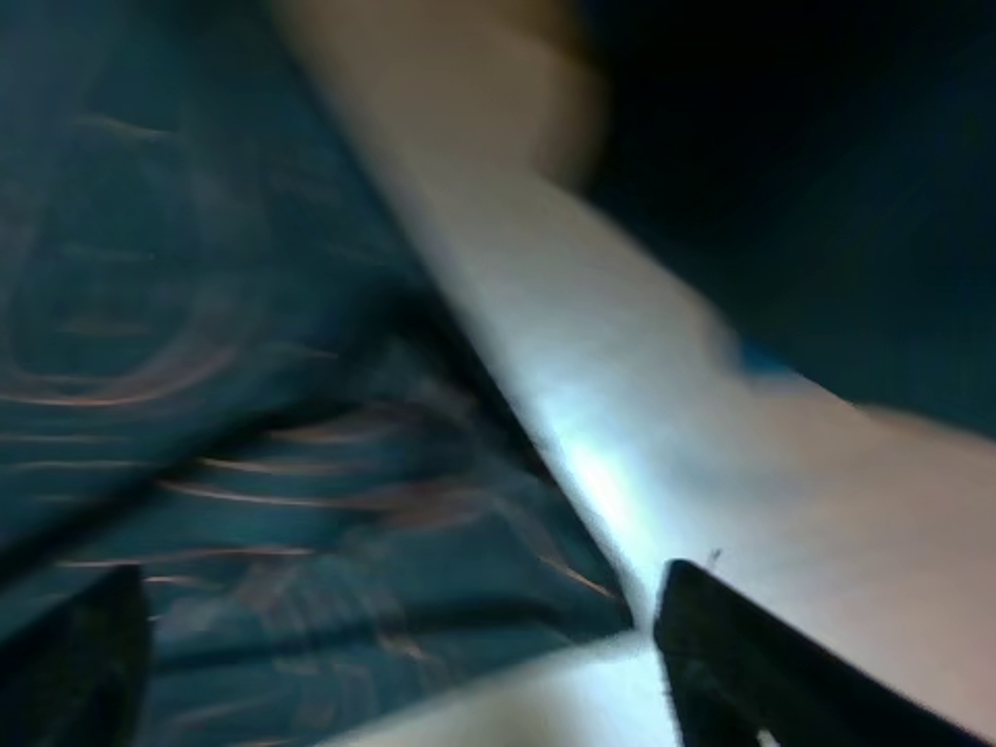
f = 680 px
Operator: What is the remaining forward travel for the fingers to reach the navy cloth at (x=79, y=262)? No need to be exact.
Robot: 10 centimetres more.
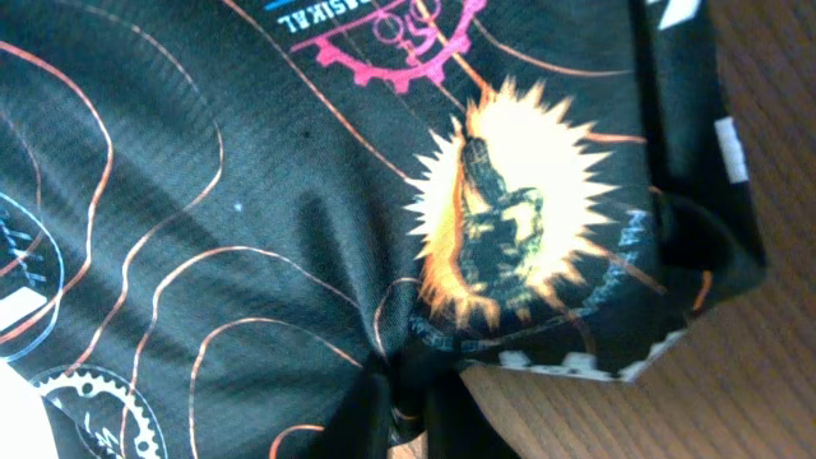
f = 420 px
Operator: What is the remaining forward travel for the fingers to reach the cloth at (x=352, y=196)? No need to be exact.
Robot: 2 centimetres more.
